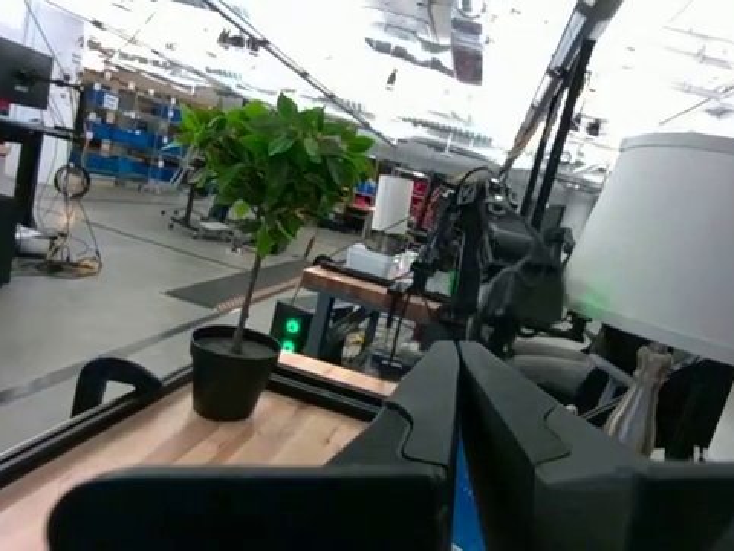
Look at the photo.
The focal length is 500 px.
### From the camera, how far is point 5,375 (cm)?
242.4 cm

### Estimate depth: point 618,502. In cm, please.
3.9 cm

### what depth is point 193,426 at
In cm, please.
65.6 cm

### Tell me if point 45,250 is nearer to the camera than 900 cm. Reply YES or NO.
YES

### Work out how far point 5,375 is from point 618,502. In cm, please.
294.2 cm

